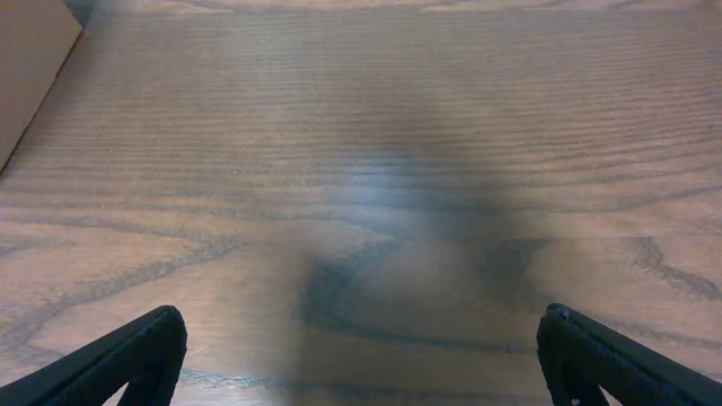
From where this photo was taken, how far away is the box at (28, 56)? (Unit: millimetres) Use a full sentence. In camera coordinates, the box at (28, 56) has a depth of 218 millimetres.
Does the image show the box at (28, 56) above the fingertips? Yes.
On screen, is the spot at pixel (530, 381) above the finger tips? No.
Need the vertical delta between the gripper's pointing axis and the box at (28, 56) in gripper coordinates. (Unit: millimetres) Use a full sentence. Seen from the wrist camera, the box at (28, 56) sits off the gripper axis vertically, at 60 millimetres up.
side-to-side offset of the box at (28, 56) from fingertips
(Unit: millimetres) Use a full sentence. To line the gripper up with the box at (28, 56), it needs to move 198 millimetres left.
